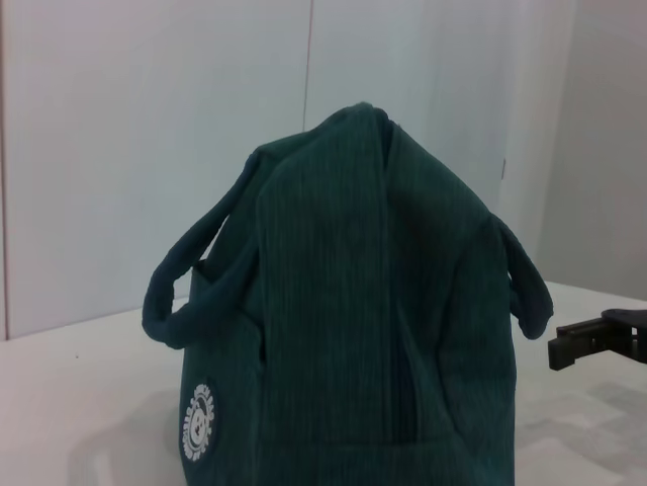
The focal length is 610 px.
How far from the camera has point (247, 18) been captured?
25.26 inches

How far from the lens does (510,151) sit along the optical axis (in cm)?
126.1

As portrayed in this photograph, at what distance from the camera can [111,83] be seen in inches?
21.04

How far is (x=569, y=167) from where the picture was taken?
1.444m

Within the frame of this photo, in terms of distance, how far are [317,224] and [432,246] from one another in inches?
1.99

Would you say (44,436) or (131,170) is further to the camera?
(131,170)

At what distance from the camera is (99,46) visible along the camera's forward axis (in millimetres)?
519

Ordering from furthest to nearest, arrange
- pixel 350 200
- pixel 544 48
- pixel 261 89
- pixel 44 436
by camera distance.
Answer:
pixel 544 48
pixel 261 89
pixel 44 436
pixel 350 200

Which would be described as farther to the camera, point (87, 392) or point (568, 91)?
point (568, 91)

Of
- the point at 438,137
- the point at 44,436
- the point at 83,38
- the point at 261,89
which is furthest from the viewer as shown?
the point at 438,137

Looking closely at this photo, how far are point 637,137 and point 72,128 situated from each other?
124.4 cm

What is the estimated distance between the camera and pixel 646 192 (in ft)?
4.448

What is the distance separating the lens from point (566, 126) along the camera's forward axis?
1.441m

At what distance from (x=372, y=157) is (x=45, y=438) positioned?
253 mm

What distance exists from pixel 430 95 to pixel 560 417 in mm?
643

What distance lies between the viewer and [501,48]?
1.138 m

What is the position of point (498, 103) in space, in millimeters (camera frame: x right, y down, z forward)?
(344, -269, 1173)

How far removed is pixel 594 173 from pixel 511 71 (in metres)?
0.382

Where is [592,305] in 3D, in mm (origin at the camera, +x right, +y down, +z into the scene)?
(335, 72, 755)

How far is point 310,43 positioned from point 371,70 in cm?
13.5

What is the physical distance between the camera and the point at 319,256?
0.255m

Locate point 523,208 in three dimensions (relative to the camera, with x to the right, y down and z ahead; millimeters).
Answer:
(458, -84, 1378)

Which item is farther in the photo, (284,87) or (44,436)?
(284,87)
